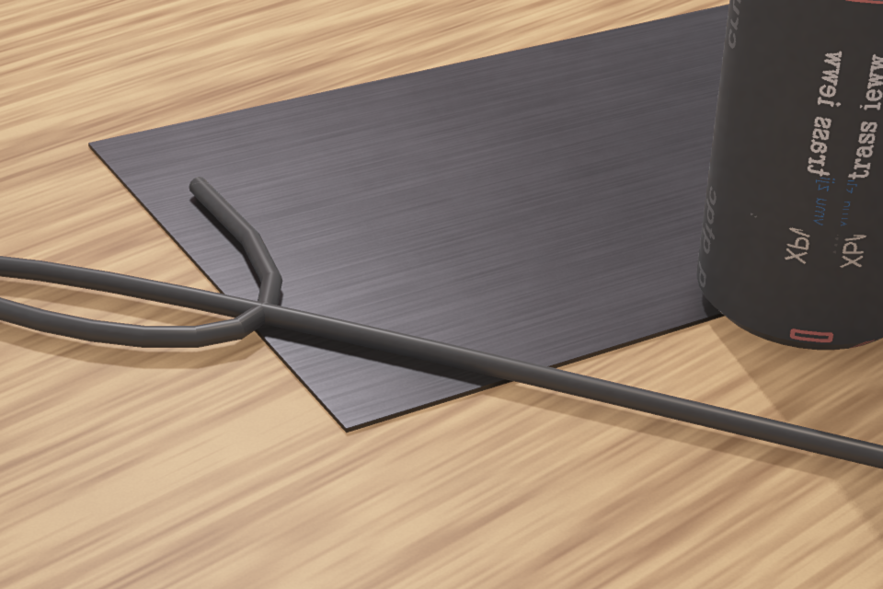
Point (633,248) nearer to the lens than point (269,6)?
=> Yep
point (525,113) further than 56 cm from cam
=> Yep
I'm trying to figure out if point (460,579) or point (739,190) is closer to the camera. Which?
=> point (460,579)
Is point (244,298) more than 40 cm from where the picture was taken?
=> Yep
What's the camera's distance to point (874,179), in centimetres? Digits only.
=> 56.5
How far is it from point (739,190) over to point (874,179), in centimetres? Digits only.
=> 4.2
need distance point (460,579) to point (244,298)
Use centimetres. Digits only.
=> 14.2
